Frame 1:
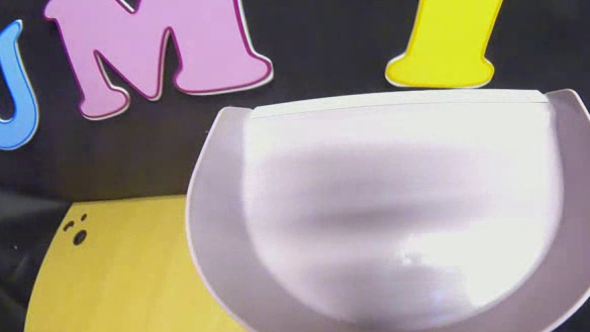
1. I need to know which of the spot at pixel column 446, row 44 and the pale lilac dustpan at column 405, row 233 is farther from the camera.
spot at pixel column 446, row 44
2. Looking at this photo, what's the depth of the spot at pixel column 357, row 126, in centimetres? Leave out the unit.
16.1
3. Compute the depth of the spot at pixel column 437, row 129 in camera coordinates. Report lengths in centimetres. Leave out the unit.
14.6
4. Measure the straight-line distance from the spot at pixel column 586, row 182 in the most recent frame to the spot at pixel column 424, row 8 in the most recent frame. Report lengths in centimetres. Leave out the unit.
14.7
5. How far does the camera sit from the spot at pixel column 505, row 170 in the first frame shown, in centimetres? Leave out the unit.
12.9
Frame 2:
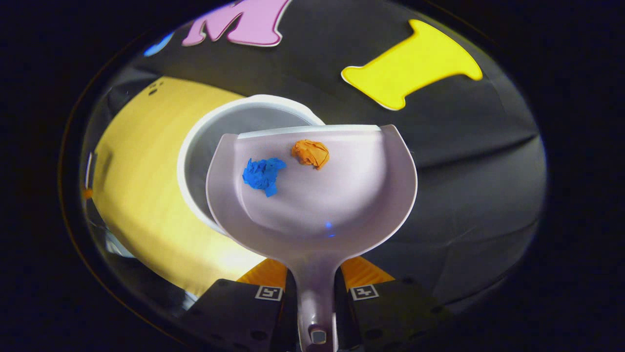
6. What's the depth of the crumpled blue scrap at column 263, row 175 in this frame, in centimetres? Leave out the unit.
15.1
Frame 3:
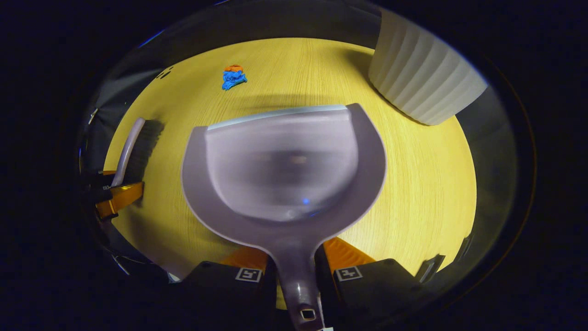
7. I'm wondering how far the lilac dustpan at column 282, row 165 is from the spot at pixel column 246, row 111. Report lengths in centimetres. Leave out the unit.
10.2
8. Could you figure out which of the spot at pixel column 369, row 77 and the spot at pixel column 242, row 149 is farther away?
spot at pixel column 369, row 77
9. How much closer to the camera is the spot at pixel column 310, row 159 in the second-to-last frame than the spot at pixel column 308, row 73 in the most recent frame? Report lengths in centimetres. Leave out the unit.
4.5
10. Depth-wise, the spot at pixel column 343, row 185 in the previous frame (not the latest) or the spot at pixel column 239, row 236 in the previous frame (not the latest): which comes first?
spot at pixel column 239, row 236 in the previous frame (not the latest)
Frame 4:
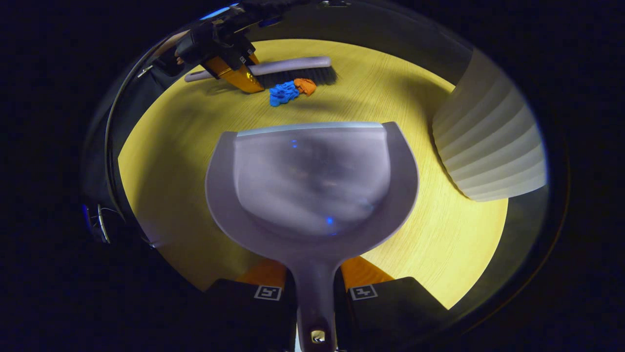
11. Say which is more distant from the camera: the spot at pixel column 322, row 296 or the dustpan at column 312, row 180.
dustpan at column 312, row 180
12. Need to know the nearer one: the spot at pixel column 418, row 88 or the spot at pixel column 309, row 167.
spot at pixel column 309, row 167
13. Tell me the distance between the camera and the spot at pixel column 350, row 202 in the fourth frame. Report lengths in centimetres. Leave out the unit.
14.2
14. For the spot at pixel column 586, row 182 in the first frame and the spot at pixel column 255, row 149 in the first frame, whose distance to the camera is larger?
spot at pixel column 255, row 149 in the first frame
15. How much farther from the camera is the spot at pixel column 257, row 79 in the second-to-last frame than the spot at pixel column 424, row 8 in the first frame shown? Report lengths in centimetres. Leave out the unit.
2.8
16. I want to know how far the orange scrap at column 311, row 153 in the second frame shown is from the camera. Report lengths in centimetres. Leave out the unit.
14.9
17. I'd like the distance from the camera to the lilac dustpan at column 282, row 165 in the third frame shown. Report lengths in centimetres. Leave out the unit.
14.5
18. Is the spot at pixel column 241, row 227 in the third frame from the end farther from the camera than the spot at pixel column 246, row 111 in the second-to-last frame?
no
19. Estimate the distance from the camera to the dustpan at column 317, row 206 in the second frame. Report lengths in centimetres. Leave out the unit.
15.0
